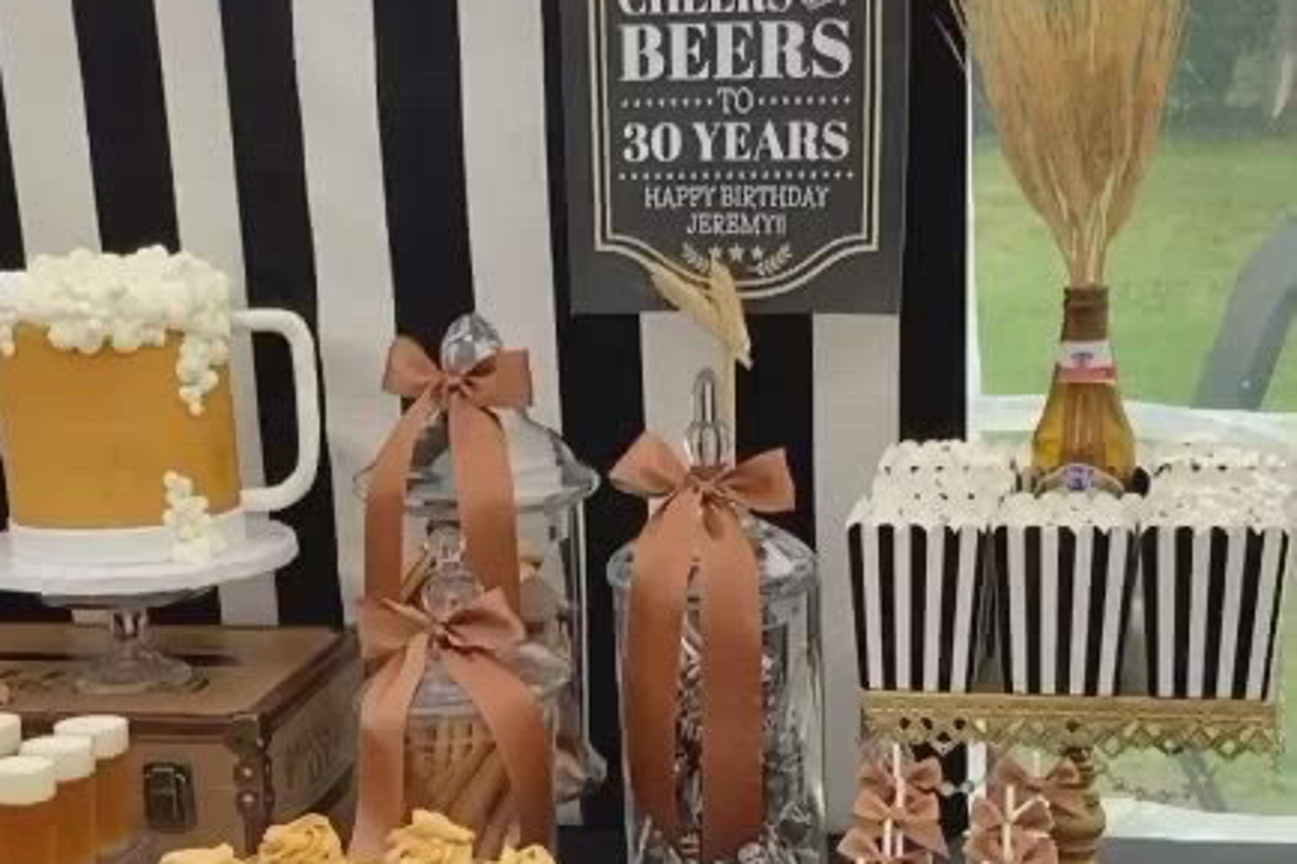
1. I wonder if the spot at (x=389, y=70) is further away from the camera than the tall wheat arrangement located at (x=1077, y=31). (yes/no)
Yes
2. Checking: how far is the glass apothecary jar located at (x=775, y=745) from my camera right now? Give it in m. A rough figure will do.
About 2.4 m
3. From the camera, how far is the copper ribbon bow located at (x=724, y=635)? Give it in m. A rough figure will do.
About 2.2 m
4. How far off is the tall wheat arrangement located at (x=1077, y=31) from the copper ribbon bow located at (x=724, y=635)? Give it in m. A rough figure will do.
About 0.4 m
